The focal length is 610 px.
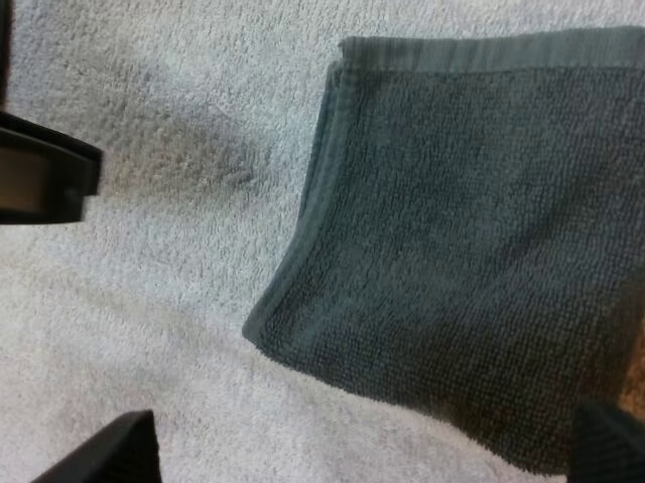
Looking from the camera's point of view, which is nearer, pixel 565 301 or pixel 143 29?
pixel 565 301

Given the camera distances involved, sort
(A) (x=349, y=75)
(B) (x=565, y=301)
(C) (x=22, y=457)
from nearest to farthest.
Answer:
(B) (x=565, y=301)
(A) (x=349, y=75)
(C) (x=22, y=457)

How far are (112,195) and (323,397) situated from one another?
161 millimetres

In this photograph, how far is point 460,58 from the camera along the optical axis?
9.73 inches

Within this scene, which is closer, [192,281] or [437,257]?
[437,257]

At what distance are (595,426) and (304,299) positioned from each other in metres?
0.18

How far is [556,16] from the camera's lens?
0.763ft

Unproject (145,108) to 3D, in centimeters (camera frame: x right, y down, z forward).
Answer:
(-9.7, -7.5, 32.4)

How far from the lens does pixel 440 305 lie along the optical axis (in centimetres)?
23.4

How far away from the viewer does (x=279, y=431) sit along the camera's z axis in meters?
0.28

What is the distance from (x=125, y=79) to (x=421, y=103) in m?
0.17

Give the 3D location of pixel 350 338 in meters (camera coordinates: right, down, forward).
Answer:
(0.008, 0.036, 0.249)

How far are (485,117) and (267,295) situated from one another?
121mm

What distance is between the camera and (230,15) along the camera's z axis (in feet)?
0.99

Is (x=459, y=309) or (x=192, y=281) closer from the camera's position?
(x=459, y=309)

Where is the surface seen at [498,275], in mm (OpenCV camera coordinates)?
(62, 9, 229)

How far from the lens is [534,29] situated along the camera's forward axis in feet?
0.78

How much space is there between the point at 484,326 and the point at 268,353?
10.0 cm

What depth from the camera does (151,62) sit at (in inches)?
12.73

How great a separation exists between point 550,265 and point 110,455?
173mm

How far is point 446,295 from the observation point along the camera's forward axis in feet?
0.77

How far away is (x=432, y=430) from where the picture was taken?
0.810ft

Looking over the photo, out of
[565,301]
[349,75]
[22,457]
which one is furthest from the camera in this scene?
[22,457]
